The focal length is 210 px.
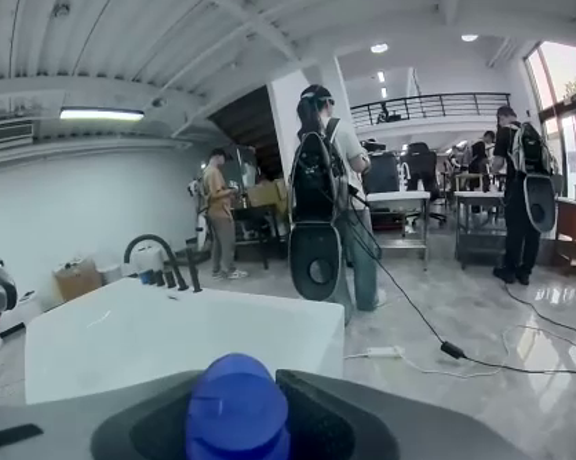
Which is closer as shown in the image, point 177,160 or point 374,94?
point 177,160

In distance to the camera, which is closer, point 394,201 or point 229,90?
point 394,201

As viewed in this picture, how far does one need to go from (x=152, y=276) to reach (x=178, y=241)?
11.743 feet

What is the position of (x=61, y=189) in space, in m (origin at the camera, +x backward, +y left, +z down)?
(-2.164, 3.486, -0.850)

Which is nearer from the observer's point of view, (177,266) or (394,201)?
(177,266)

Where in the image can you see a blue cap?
(237, 451)

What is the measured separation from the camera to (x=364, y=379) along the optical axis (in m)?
0.855

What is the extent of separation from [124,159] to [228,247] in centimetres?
289.2

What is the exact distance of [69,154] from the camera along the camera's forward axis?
2290 millimetres

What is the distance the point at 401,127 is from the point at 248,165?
621.0 centimetres

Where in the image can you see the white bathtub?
(174, 333)

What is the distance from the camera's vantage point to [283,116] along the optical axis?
309.4cm

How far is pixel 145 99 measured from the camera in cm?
238.6

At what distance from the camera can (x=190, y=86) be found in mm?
2716

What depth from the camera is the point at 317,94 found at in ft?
3.933

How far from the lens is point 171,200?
408.0 centimetres

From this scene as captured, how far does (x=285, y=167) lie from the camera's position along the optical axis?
3.147 m

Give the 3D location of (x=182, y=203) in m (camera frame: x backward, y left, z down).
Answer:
(-4.332, 2.329, -0.669)

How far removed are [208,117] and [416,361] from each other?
4340 millimetres
